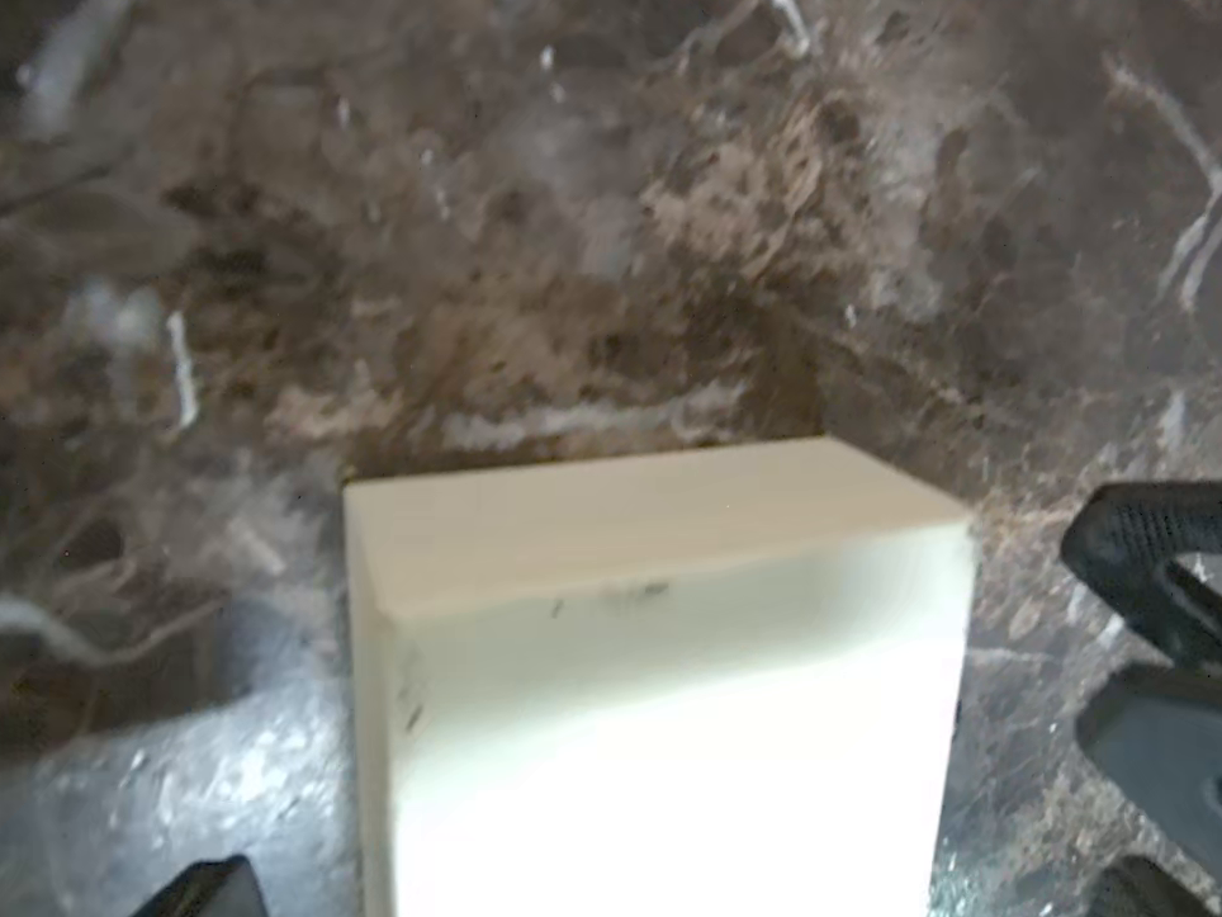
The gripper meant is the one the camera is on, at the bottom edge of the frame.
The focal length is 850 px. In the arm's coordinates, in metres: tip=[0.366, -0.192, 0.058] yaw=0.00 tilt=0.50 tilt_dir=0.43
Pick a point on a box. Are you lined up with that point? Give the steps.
Box: pixel (648, 784)
Going straight down, the gripper lands at: (633, 851)
Error right in the picture ~ 0.002 m
Error up in the picture ~ 0.008 m
Picture right, in the arm's axes = (cos(yaw), sin(yaw)) = (cos(0.00), sin(0.00)) = (1.000, 0.000)
Picture up, in the arm's axes = (-sin(yaw), cos(yaw)) = (0.000, 1.000)
Move = error right * picture right + error up * picture up = 0.002 * (1.000, 0.000) + 0.008 * (0.000, 1.000) = (0.002, 0.008) m
Target = tip + move = (0.366, -0.192) + (0.002, 0.008) = (0.368, -0.184) m
Length of the move = sqrt(0.002**2 + 0.008**2) = 0.008 m
Lined up (within 0.02 m)? 0.008 < 0.02, so yes
